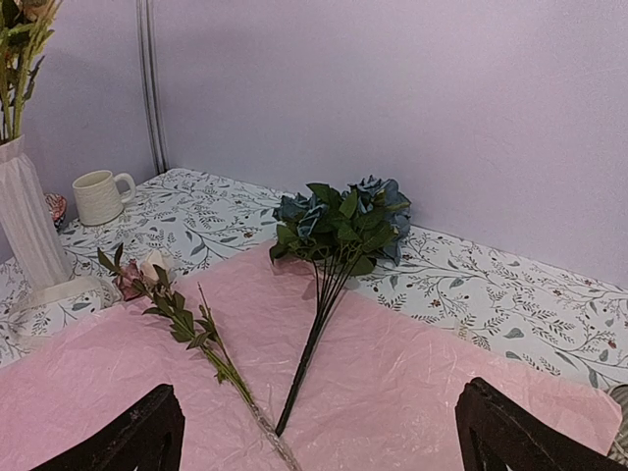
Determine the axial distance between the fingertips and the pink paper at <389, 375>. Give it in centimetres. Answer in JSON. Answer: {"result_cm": 16.5}
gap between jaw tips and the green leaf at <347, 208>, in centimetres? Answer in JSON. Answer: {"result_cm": 38.8}
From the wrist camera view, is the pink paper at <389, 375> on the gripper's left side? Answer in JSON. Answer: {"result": false}
